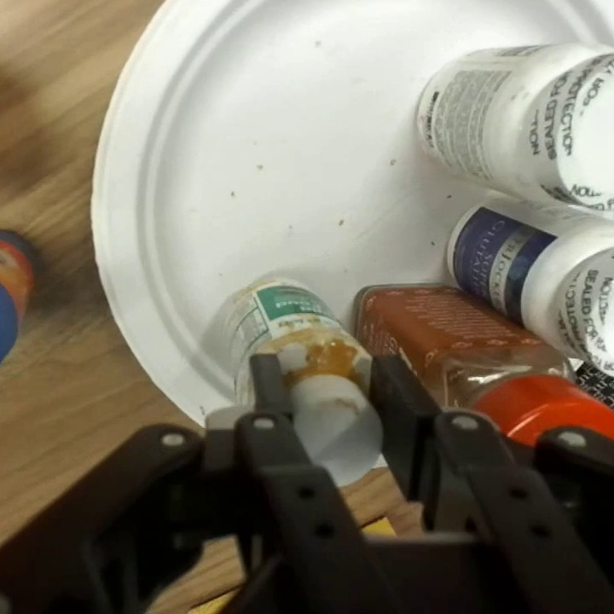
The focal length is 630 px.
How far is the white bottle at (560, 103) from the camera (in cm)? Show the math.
True size ~ 4.4 cm
Opposite edges: (548, 202), (569, 43)
Size in the image = sqrt((569 - 548)**2 + (202 - 43)**2) = 160 px
Distance from the camera = focal length * true size / size in the image = 630 * 4.4 / 160 = 17.3 cm
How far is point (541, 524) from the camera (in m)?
0.090
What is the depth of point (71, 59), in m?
0.219
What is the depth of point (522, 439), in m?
0.160
